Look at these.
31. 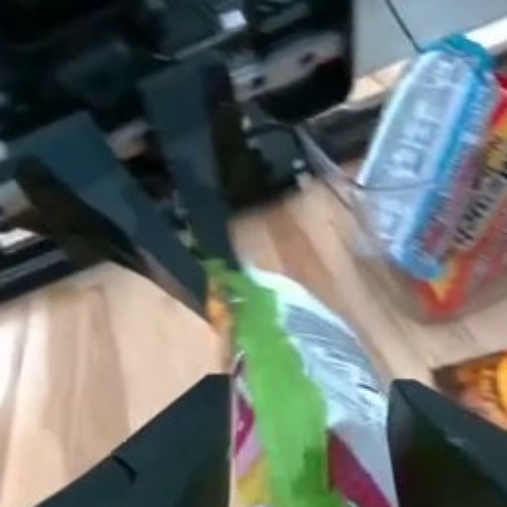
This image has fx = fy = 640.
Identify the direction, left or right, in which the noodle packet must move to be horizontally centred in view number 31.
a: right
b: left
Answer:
b
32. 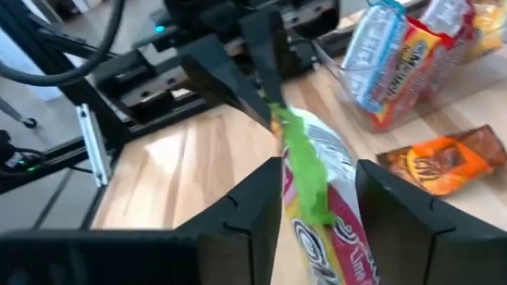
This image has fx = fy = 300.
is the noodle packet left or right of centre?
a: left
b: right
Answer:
b
